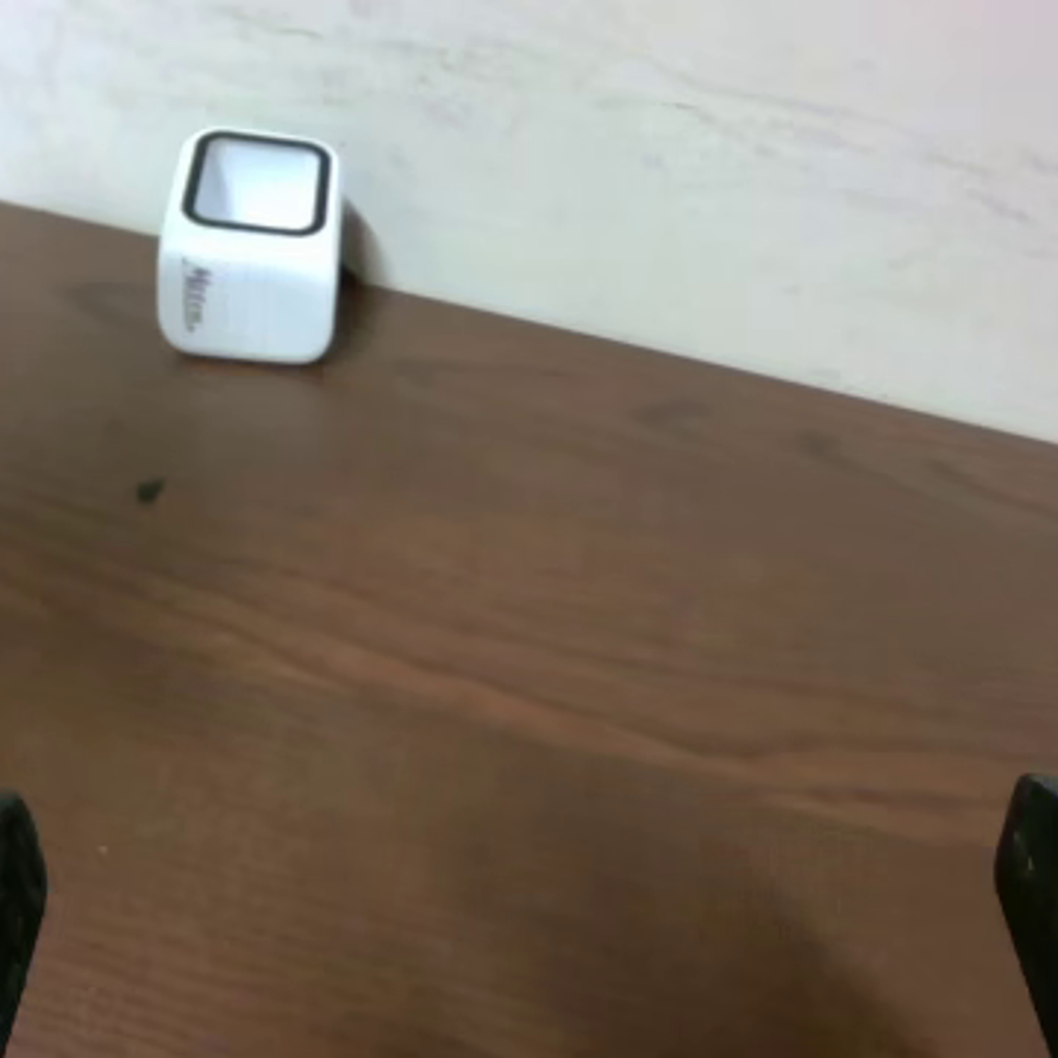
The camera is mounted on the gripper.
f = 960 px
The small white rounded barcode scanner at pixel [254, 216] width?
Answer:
about 86 mm
